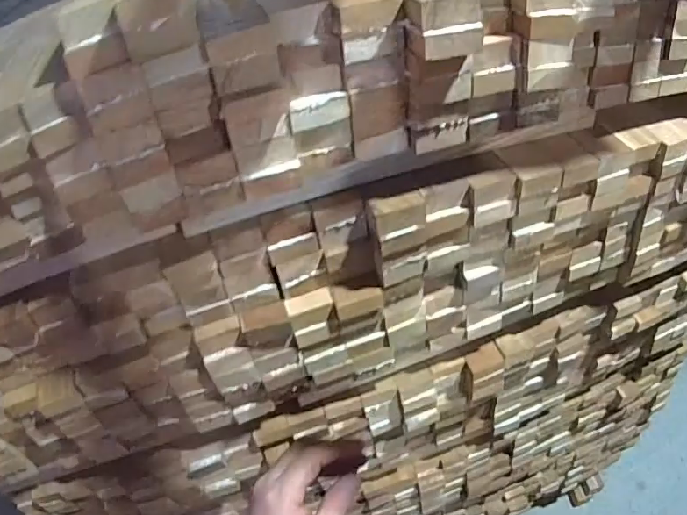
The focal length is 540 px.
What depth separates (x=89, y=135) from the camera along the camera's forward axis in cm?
37.3

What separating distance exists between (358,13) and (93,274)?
13.95 inches

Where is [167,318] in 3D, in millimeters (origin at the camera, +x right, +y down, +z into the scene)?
(-190, 63, 556)

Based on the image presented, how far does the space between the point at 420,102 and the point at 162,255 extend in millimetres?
274

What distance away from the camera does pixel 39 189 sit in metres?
0.398

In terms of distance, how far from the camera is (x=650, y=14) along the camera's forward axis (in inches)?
18.17

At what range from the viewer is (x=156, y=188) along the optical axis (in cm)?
42.7

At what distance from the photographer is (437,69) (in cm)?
41.5

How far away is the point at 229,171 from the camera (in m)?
0.438

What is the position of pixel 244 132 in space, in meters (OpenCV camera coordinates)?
(-0.079, -0.099, 0.418)

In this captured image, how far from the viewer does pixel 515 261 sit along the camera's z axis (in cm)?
61.5

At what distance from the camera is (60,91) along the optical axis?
355mm

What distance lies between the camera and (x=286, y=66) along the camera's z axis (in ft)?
1.308

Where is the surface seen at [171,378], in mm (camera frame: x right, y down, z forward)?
(-199, 134, 583)

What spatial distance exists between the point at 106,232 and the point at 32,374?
0.227 m

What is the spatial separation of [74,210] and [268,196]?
0.171m
